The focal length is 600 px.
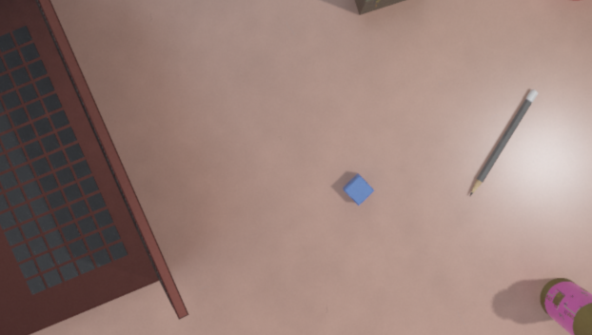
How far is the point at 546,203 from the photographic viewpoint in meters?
0.645

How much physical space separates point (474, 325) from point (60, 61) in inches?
20.88

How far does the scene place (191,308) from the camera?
668 millimetres

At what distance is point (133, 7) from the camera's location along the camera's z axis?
63.8 centimetres

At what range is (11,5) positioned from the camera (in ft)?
2.068

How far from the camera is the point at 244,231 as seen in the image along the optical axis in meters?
0.658

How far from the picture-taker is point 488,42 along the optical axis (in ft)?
2.068

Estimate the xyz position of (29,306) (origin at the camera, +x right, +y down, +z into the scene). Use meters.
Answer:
(-0.286, 0.149, 0.661)

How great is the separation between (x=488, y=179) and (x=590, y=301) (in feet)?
0.515

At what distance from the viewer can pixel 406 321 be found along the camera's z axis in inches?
26.08

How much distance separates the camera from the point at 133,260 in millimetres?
653

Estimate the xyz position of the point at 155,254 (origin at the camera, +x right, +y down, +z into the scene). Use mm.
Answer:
(-104, 64, 451)

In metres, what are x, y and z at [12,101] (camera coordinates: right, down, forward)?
(-0.297, -0.070, 0.639)

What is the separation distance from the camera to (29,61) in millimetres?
635
